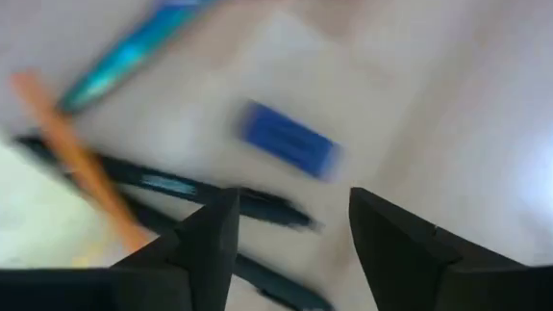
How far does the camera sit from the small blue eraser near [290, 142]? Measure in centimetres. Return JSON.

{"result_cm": 15.1}

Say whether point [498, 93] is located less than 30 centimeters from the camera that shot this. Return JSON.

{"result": true}

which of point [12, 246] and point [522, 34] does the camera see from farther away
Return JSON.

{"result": "point [522, 34]"}

